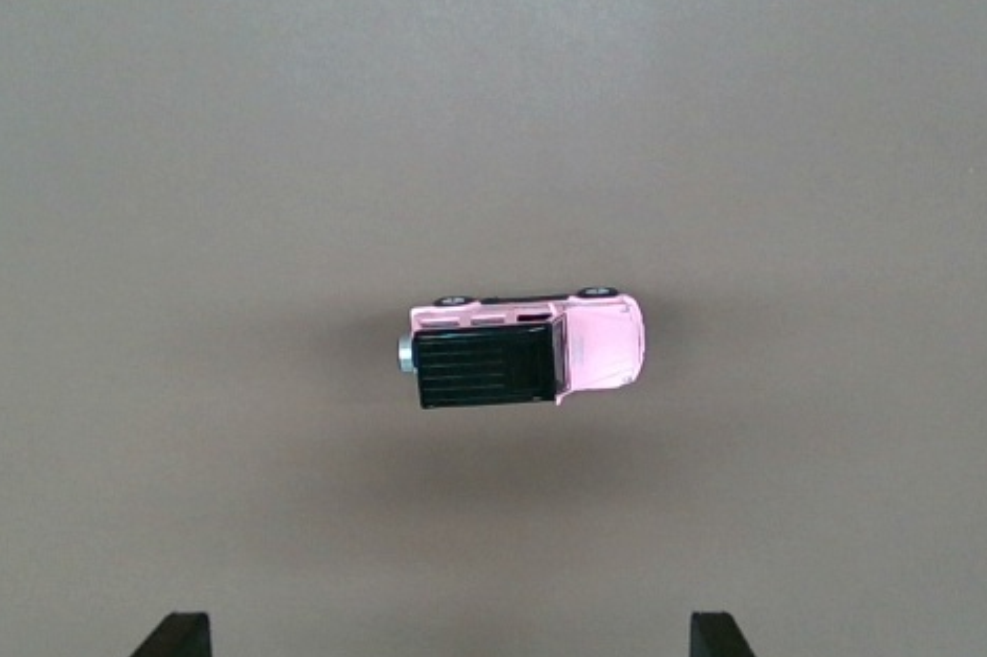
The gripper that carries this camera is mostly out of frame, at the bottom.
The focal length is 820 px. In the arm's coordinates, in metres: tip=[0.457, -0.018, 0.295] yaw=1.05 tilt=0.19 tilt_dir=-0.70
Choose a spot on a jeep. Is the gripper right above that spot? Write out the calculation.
Jeep: at (523, 349)
Where the gripper would land: (503, 285)
Error right in the image ≈ 0.012 m
Error up in the image ≈ -0.021 m
Image right, in the arm's axes = (cos(yaw), sin(yaw)) = (cos(1.05), sin(1.05)) = (0.498, 0.867)
Image up, in the arm's axes = (-sin(yaw), cos(yaw)) = (-0.867, 0.498)
Move = error right · image right + error up · image up = 0.012 · (0.498, 0.867) + (-0.021) · (-0.867, 0.498) = (0.024, 0.000) m
Target = tip + move = (0.457, -0.018) + (0.024, 0.000) = (0.481, -0.018) m
Distance to move = √(0.024² + 0.000²) = 0.024 m
Lined up (within 0.02 m)? 0.024 ≥ 0.02, so no
